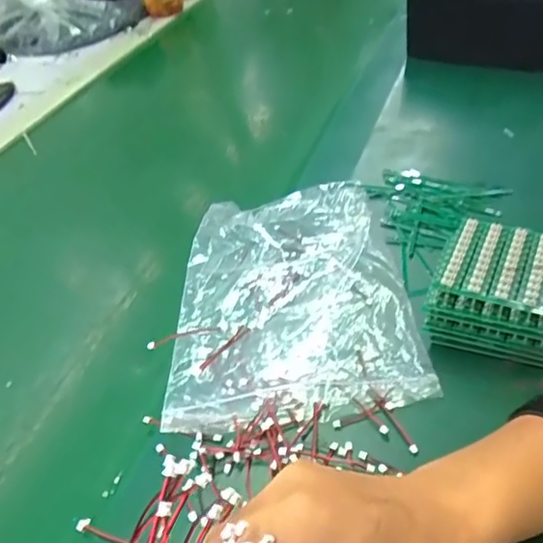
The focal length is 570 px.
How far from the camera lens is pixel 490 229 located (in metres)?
0.398

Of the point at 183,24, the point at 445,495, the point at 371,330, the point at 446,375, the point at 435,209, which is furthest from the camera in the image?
the point at 183,24

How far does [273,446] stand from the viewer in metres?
0.351

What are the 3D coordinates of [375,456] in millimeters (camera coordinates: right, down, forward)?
(63, 111, 336)

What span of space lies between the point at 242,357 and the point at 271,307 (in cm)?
4.7

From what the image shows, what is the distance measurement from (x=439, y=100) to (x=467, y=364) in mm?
417

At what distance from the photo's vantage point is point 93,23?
40.12 inches

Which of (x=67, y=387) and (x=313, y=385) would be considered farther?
(x=67, y=387)

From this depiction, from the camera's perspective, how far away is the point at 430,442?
33.7cm

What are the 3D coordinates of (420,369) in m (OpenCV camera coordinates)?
(0.102, 0.067, 0.375)

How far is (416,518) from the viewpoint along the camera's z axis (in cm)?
23.3

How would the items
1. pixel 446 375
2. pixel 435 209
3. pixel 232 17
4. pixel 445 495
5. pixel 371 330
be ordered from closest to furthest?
pixel 445 495 → pixel 446 375 → pixel 371 330 → pixel 435 209 → pixel 232 17

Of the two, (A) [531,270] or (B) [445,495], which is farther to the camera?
(A) [531,270]

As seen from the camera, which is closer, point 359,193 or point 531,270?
point 531,270

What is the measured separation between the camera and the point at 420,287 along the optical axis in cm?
43.4

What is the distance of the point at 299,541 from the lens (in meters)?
0.214

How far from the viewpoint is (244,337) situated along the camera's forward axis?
42.1 centimetres

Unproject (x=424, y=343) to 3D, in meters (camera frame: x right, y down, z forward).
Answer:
(0.107, 0.050, 0.385)

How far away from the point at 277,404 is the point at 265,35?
1.438m

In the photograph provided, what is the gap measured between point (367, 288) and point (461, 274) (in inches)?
2.86

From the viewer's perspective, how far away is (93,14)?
103.4 cm

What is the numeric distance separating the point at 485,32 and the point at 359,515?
75.9 cm

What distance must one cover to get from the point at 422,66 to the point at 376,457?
0.597 meters
